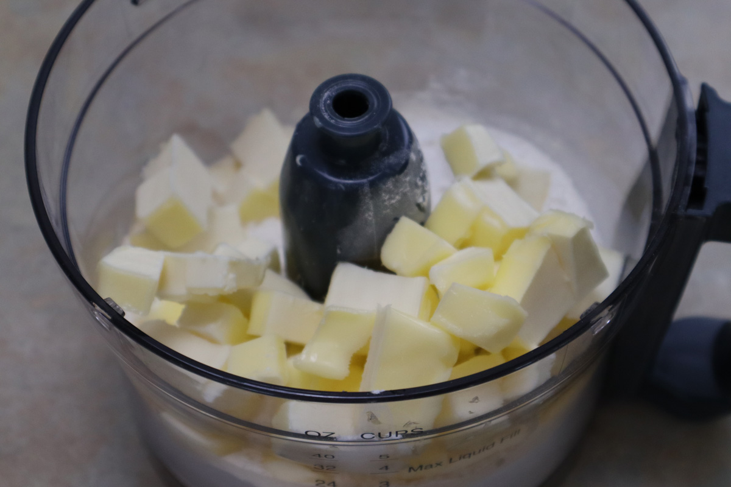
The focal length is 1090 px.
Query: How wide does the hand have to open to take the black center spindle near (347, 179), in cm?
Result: 4.3
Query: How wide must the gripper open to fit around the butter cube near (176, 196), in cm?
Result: 2.4
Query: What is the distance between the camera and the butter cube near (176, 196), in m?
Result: 0.336
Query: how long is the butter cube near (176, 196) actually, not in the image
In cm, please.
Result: 3.3
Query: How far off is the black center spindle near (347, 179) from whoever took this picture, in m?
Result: 0.312
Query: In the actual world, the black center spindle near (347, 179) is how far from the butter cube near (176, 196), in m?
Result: 0.058
